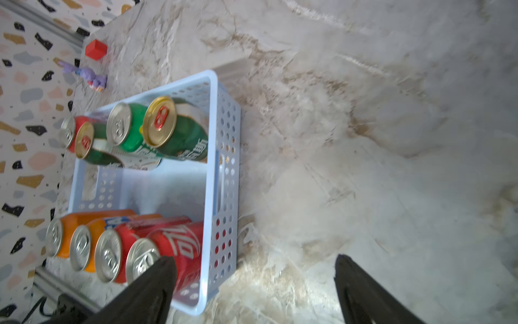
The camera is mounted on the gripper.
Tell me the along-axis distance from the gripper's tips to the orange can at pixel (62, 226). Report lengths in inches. 5.5 inches.
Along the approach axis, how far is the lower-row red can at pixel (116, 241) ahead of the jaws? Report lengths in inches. 3.4 inches.
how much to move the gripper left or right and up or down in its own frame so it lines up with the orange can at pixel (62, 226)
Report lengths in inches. Left 11.6 inches; down 4.7 inches.
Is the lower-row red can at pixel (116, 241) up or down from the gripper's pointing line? Down.
